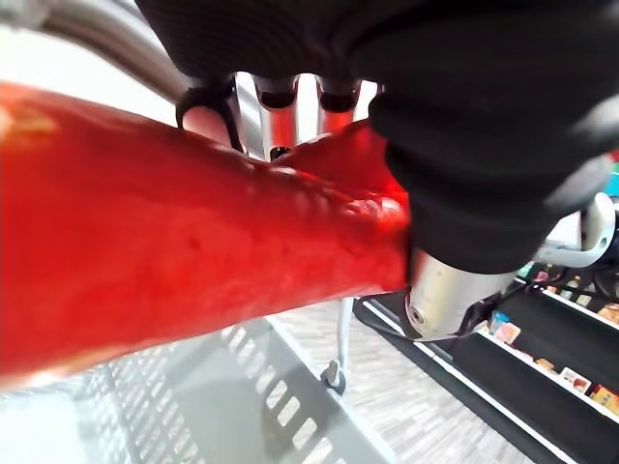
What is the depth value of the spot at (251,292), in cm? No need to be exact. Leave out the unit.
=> 7
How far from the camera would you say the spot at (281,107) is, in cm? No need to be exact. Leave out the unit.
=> 13
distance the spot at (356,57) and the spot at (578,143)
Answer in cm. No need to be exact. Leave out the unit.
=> 4
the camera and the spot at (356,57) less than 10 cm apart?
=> yep
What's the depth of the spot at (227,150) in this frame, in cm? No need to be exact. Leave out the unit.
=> 7
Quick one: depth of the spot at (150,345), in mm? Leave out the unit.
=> 62
